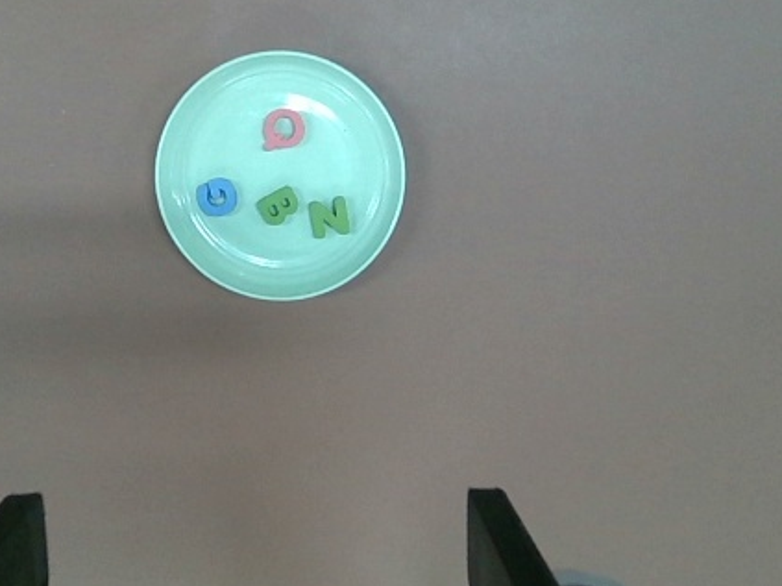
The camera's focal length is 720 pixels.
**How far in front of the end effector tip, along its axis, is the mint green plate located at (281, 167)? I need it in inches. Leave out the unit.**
17.1

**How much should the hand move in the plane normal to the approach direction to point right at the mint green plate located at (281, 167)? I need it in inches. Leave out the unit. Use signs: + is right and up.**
[-0.1, 2.8]

